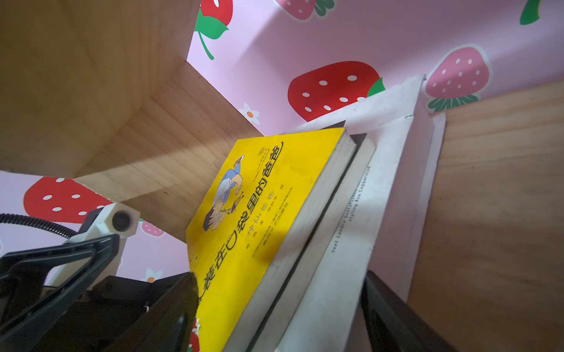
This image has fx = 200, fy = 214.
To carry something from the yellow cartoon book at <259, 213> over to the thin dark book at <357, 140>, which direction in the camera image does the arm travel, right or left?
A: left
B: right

B: right

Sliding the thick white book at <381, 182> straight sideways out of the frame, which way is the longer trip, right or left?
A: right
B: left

B: left

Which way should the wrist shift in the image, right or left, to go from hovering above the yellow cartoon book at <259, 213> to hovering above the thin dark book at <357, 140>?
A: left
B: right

B: right

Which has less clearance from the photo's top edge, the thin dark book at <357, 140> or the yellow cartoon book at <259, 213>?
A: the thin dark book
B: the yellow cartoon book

A: the thin dark book

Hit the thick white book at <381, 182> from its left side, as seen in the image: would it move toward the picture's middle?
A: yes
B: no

B: no

